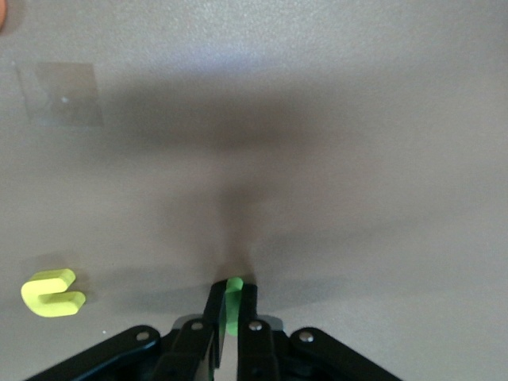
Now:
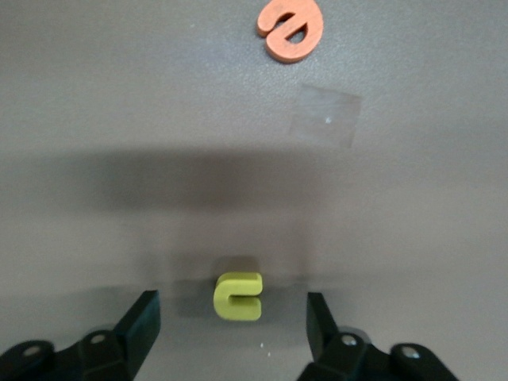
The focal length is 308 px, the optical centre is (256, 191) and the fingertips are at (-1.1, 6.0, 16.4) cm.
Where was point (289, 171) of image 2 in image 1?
[49, 162]
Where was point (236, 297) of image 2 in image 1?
[50, 294]
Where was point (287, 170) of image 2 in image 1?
[46, 162]
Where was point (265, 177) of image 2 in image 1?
[26, 173]
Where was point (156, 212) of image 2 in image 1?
out of view
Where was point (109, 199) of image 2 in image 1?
out of view
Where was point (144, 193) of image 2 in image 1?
out of view
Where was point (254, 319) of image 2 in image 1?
[74, 313]
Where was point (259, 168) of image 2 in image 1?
[15, 165]
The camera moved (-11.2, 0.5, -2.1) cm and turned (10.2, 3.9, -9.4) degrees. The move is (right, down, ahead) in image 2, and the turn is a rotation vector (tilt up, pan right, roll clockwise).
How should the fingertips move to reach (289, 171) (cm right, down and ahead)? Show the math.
Same point in image 1: (49, 162)
Lens distortion: small
With the camera's turn undone = (49, 162) rotated by (-10.2, -3.9, 9.4) degrees = (23, 180)
Parallax in x = 23 − 289 = -266 px
Pixels from centre = 23 − 256 = -233 px
Depth = (focal length × move right − pixels from centre × move ahead) ÷ parallax = (308 × (-11.2) − (-233) × (-2.1)) ÷ (-266) = (-3449.6 − 489.3) ÷ (-266) = -3938.9 ÷ (-266) = 14.8 cm
Right of the camera = (x − centre x) × depth ÷ focal length = (289 − 256) × 14.8 ÷ 308 = 1.6 cm
Down from the camera = (y − centre y) × depth ÷ focal length = (171 − 191) × 14.8 ÷ 308 = -1.0 cm
Offset = (right, down, depth) − fingertips = (1.6, -1.0, 14.8) − (-1.1, 6.0, 16.4) = (2.7, -7.0, -1.6) cm
Would the fingertips close on that exact spot? no
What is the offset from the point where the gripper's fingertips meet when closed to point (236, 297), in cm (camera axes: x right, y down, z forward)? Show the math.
Same point in image 1: (50, 294)
Lens distortion: small
With the camera's turn undone = (50, 294) rotated by (-10.2, -3.9, 9.4) degrees = (-20, 324)
Parallax in x = -20 − 236 = -256 px
Pixels from centre = -20 − 256 = -276 px
Depth = (focal length × move right − pixels from centre × move ahead) ÷ parallax = (308 × (-11.2) − (-276) × (-2.1)) ÷ (-256) = (-3449.6 − 579.6) ÷ (-256) = -4029.2 ÷ (-256) = 15.7 cm
Right of the camera = (x − centre x) × depth ÷ focal length = (236 − 256) × 15.7 ÷ 308 = -1.0 cm
Down from the camera = (y − centre y) × depth ÷ focal length = (297 − 191) × 15.7 ÷ 308 = 5.4 cm
Offset = (right, down, depth) − fingertips = (-1.0, 5.4, 15.7) − (-1.1, 6.0, 16.4) = (0.1, -0.6, -0.7) cm
Would the fingertips close on that exact spot? yes
